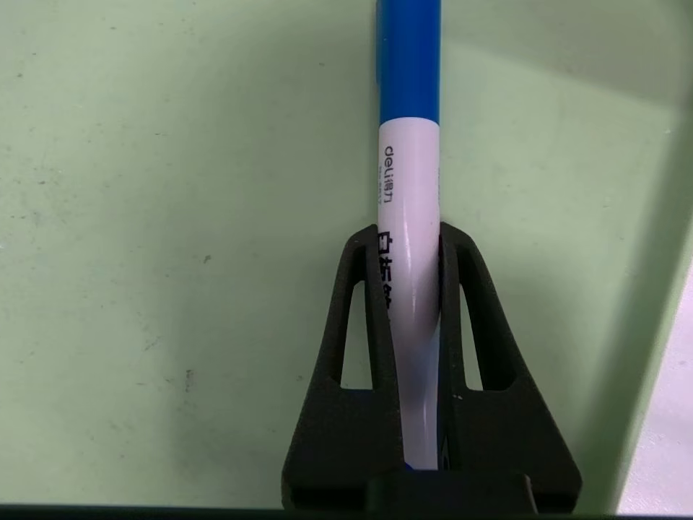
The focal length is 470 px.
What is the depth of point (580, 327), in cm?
13.2
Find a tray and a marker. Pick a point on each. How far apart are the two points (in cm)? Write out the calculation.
Tray: at (136, 136), depth: about 13.6 cm
Marker: at (408, 210), depth: about 11.7 cm
Gap across the image: about 8.1 cm
Depth gap = 13.6 - 11.7 = 1.9 cm
Total distance = sqrt(gap across the image^2 + depth gap^2) = sqrt(8.1^2 + 1.9^2) = 8.3 cm
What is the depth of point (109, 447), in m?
0.130
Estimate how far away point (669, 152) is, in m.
0.133
